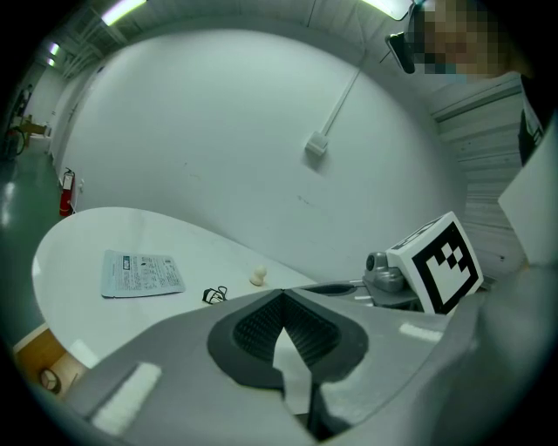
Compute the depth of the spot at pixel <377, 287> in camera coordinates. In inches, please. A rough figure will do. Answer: 4 in
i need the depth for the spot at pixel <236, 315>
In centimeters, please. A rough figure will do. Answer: 6 cm
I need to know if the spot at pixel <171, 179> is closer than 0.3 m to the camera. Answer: Nope
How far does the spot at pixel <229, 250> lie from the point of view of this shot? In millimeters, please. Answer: 461 mm
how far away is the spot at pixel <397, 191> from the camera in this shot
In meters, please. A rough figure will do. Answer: 0.61 m
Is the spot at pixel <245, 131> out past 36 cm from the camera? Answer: Yep
